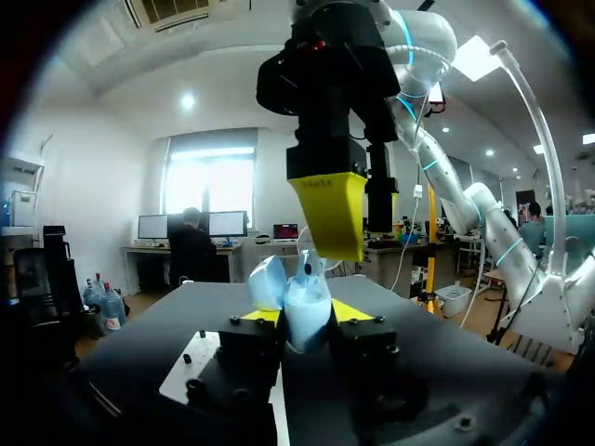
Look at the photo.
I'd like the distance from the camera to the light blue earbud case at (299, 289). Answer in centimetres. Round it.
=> 10 centimetres.
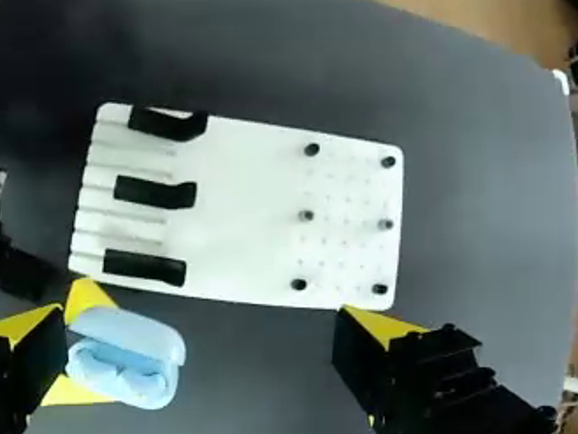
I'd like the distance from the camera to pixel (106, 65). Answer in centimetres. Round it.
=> 31 centimetres.
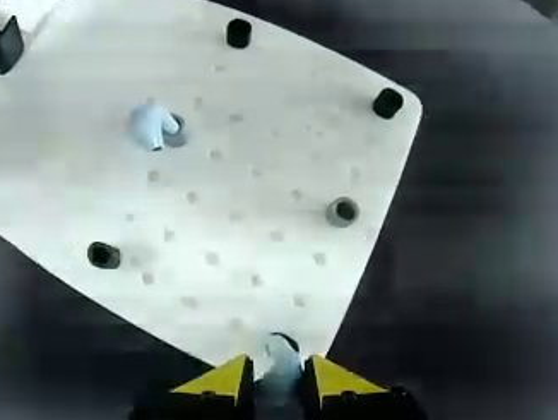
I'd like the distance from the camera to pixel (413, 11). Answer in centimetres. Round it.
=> 20 centimetres.
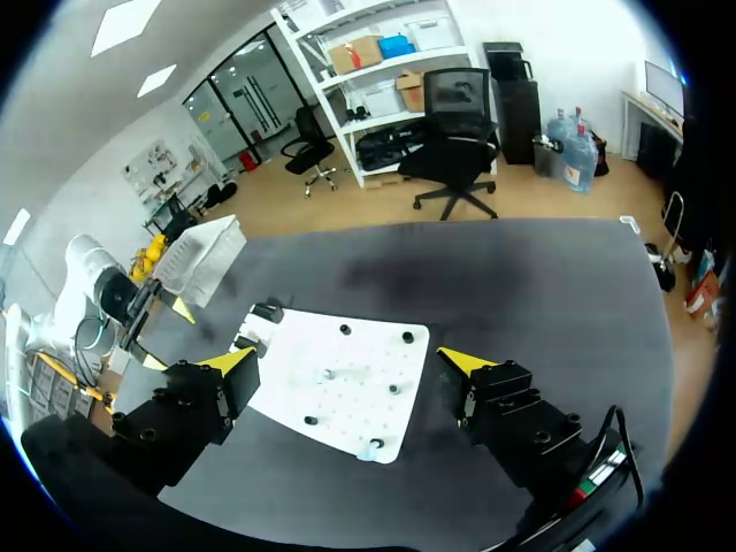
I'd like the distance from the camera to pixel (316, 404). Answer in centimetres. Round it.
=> 25 centimetres.
